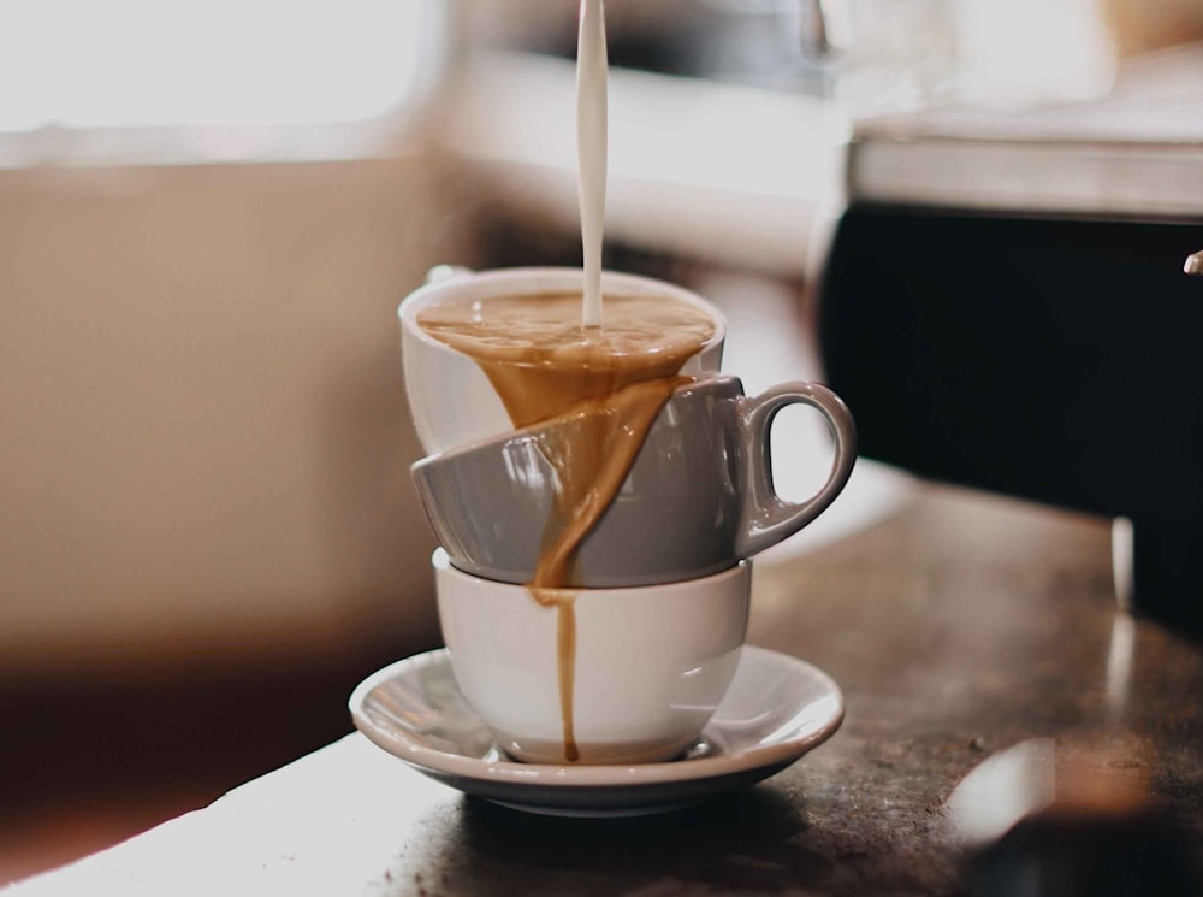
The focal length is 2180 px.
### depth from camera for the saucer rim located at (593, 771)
about 607 mm

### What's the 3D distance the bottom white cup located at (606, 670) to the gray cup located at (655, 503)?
about 50 mm

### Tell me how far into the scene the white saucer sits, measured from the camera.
about 611 mm

